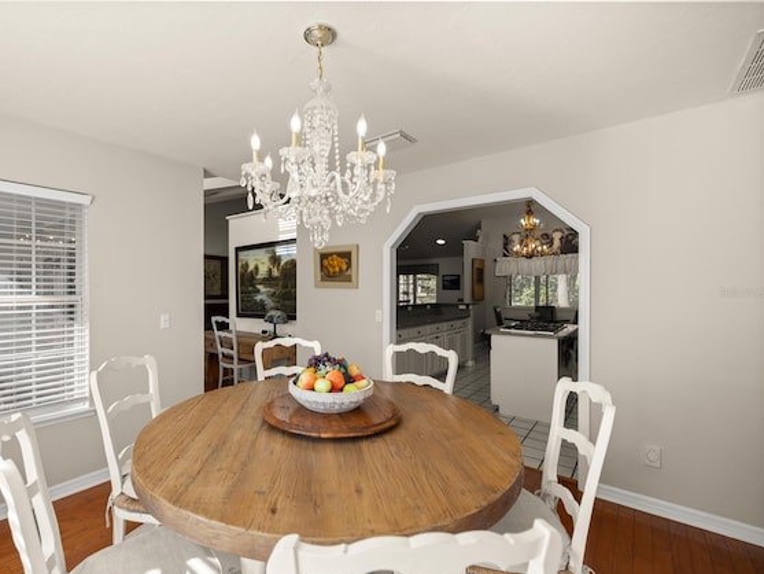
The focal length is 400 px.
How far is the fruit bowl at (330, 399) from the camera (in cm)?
159.0
